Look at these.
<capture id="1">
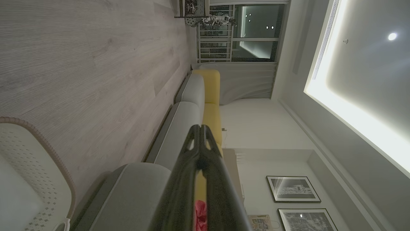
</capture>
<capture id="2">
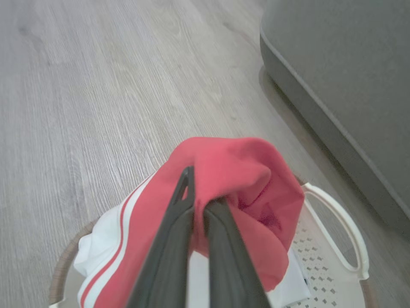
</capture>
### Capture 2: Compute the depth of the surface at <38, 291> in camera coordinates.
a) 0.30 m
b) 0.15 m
a)

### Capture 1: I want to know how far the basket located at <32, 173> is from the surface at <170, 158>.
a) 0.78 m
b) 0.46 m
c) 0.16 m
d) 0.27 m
a)

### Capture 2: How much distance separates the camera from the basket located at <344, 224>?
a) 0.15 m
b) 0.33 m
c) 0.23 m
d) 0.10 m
c)

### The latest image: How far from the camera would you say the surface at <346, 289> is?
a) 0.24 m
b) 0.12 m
a)

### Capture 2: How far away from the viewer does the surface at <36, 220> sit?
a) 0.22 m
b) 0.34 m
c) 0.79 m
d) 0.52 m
b)

